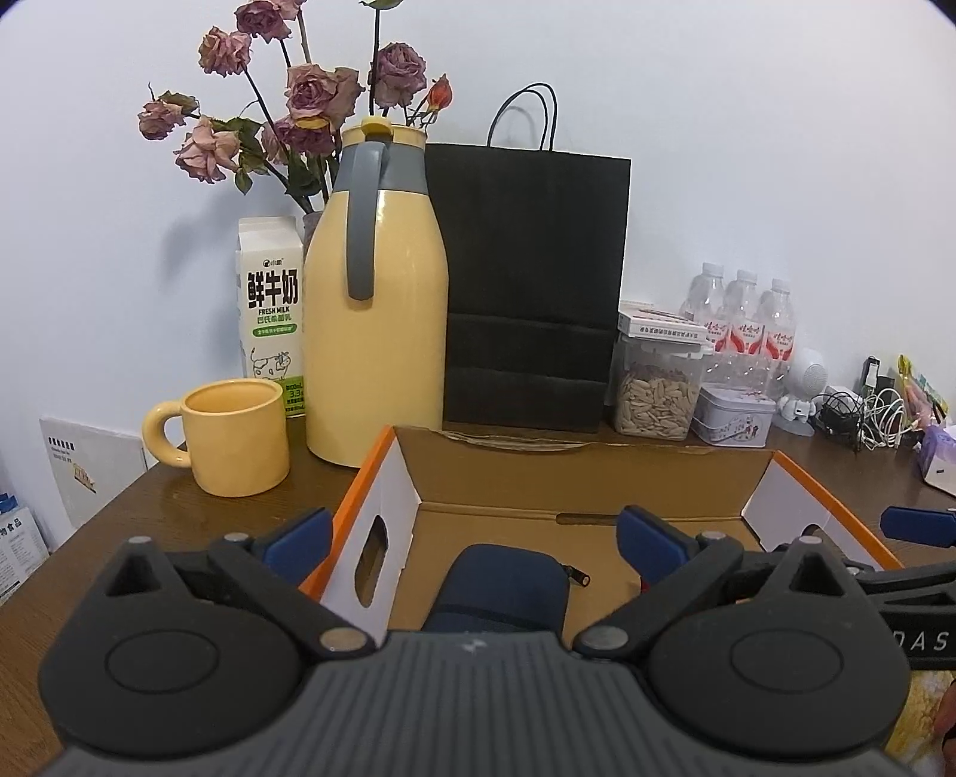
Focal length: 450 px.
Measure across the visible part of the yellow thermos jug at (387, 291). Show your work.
True span ≈ 13.0 cm
Edge pixels: (304, 290), (447, 293)
Span in pixels = √((447 − 304)² + (293 − 290)²) = 143 px
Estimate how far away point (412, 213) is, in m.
0.361
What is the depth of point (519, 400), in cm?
52.4
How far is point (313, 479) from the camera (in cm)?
37.8
